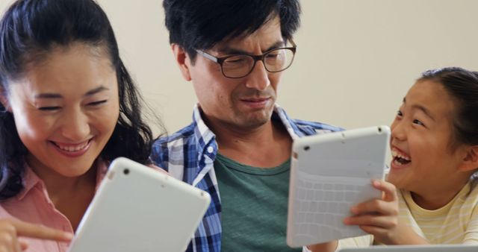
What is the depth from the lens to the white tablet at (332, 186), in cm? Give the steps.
Edges: (338, 131), (338, 239)
Physical size across the line of sight ≈ 13.4 cm
Size in the image = 239 - 131 = 108 px
Focal length ≈ 980 px
Distance from the camera = focal length · physical size / size in the image = 980 · 13.4 / 108 = 121.6 cm
